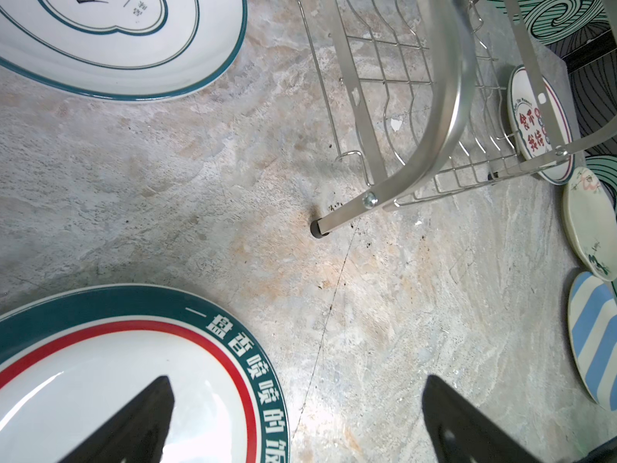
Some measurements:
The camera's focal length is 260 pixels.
1. Determine the distance from the teal-and-red-rimmed plate at pixel x=93, y=381 to the point at x=150, y=177. (Unit: metres) Digits only.
0.124
2. Work out how far the point at x=111, y=35 is from the camera's viewpoint. (Unit: metres) Digits only.
0.180
3. what's the real distance the point at x=321, y=394 to the point at x=245, y=364
(Unit: metres) Digits only.
0.077
4. Please tell me the depth of the teal-and-red-rimmed plate at pixel x=93, y=381 as seen from the camera. (Unit: metres) Digits only.
0.146
5. Estimate the distance from the camera to the point at x=150, y=177. (Unit: metres) Digits only.
0.180
6. What depth does the camera see the point at x=244, y=366 at in metres? Digits only.
0.172
7. Compute the depth of the point at x=42, y=413 in camera coordinates. (Unit: metres) Digits only.
0.134
